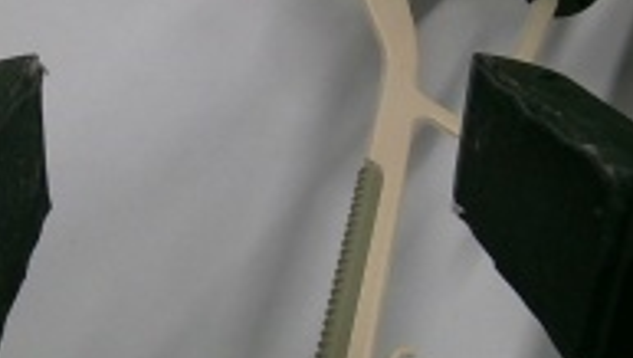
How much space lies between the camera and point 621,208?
7.9cm

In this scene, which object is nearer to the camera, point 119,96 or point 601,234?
point 601,234

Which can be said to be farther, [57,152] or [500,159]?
[57,152]

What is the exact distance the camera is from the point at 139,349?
0.608ft

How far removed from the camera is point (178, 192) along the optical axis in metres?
0.211

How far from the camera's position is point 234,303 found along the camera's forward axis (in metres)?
0.199

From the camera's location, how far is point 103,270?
193mm

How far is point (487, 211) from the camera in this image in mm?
103

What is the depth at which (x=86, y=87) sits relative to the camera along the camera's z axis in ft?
0.722

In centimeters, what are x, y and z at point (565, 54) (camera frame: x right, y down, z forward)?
(9.5, -4.9, 28.7)

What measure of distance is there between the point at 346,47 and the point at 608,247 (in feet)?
0.616

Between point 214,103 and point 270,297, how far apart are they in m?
0.067

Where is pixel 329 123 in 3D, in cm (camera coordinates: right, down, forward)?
(0.4, -1.9, 24.0)

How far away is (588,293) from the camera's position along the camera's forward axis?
0.274 ft

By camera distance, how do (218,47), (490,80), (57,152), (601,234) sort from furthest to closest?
1. (218,47)
2. (57,152)
3. (490,80)
4. (601,234)

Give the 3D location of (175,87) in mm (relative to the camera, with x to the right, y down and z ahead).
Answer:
(-47, -30, 230)

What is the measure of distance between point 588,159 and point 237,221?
141 mm

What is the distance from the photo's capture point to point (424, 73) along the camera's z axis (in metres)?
0.262

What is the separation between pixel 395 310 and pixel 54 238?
0.099m

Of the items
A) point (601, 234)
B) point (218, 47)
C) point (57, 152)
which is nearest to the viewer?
point (601, 234)

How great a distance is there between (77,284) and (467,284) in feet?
0.373

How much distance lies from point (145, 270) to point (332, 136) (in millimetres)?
78

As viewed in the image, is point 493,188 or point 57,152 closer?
point 493,188
